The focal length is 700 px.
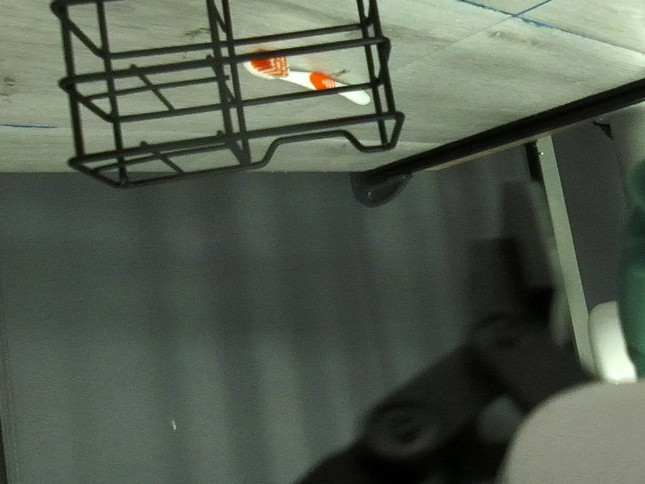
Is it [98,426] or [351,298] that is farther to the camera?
[351,298]

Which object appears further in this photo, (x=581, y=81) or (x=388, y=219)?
(x=388, y=219)

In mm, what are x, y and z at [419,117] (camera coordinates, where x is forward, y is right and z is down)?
(706, 99, -126)

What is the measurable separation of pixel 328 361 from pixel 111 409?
274mm

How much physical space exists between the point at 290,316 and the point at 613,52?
536 millimetres

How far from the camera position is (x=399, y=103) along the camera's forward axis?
63.4 cm

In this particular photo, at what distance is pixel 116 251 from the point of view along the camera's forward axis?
2.771 feet

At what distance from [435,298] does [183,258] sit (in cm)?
38.6

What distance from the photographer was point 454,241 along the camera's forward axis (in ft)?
3.594

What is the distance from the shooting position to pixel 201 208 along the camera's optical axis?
898 millimetres

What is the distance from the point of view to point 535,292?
11.2cm

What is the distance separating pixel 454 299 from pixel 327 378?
25.0 centimetres

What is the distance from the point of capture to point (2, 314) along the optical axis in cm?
78.4

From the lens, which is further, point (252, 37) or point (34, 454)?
point (34, 454)

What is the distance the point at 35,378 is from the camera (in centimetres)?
79.1

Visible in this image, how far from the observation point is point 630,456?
0.235 feet

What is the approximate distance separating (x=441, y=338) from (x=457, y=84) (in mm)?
542

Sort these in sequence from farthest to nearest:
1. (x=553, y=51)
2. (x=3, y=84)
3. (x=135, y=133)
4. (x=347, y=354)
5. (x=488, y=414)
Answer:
(x=347, y=354) → (x=135, y=133) → (x=553, y=51) → (x=3, y=84) → (x=488, y=414)

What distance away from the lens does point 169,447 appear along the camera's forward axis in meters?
0.848

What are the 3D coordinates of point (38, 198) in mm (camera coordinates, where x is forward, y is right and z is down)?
(812, -301, -48)

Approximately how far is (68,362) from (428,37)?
1.792 ft

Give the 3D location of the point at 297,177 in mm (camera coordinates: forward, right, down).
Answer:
(971, -31, -89)

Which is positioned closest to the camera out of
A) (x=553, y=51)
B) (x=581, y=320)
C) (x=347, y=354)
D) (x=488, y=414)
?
(x=488, y=414)
